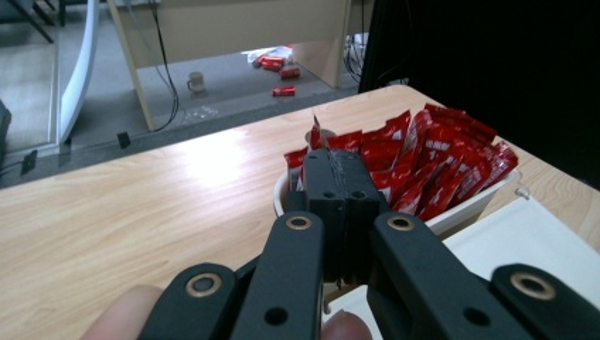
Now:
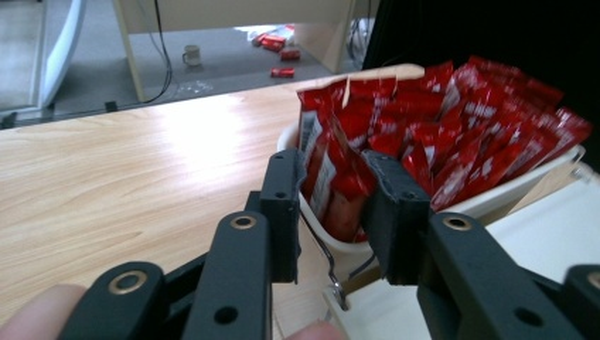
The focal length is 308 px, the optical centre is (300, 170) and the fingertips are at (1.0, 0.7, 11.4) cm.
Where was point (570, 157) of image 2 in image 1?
[509, 180]
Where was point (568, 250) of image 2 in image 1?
[509, 256]
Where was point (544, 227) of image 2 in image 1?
[489, 239]
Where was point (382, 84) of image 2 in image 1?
[351, 137]
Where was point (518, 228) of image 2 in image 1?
[468, 241]
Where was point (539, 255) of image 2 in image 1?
[484, 262]
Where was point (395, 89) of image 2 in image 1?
[361, 141]
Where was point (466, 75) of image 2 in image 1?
[423, 119]
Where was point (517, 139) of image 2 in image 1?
[464, 169]
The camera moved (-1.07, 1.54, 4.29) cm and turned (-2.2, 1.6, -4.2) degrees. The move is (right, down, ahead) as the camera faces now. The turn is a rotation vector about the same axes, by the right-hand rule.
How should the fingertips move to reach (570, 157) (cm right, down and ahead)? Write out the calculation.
Match in image 1: (509, 180)
Lens distortion: small
Without the rotation = (509, 180) rotated by (2.2, -1.6, 4.2) degrees = (496, 183)
Shift in x = 496 - 570 = -74 px
Pixels from centre = 496 - 300 = 196 px
Depth = (focal length * move right - pixels from centre * move ahead) / shift = (308 * (-1.07) - 196 * 4.29) / (-74) = (-329.56 - 840.84) / (-74) = -1170.4 / (-74) = 15.8 cm
Right of the camera ≈ 14.1 cm
Down from the camera ≈ -0.6 cm
From the fingertips = (right, down, depth) - fingertips = (14.1, -0.6, 15.8) - (1.0, 0.7, 11.4) = (13.1, -1.3, 4.4) cm
Is that point where the fingertips would close? no
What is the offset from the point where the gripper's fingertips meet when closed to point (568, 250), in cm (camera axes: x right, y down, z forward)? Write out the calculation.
Match in image 1: (509, 256)
Lens distortion: small
Without the rotation = (509, 256) rotated by (2.2, -1.6, 4.2) degrees = (488, 256)
Shift in x = 488 - 568 = -80 px
Pixels from centre = 488 - 300 = 188 px
Depth = (focal length * move right - pixels from centre * move ahead) / shift = (308 * (-1.07) - 188 * 4.29) / (-80) = (-329.56 - 806.52) / (-80) = -1136.08 / (-80) = 14.2 cm
Right of the camera = (x - centre x) * depth / focal length = (568 - 300) * 14.2 / 308 = 12.4 cm
Down from the camera = (y - centre y) * depth / focal length = (250 - 170) * 14.2 / 308 = 3.7 cm
From the fingertips = (right, down, depth) - fingertips = (12.4, 3.7, 14.2) - (1.0, 0.7, 11.4) = (11.4, 3.0, 2.8) cm
Is that point where the fingertips would close? no
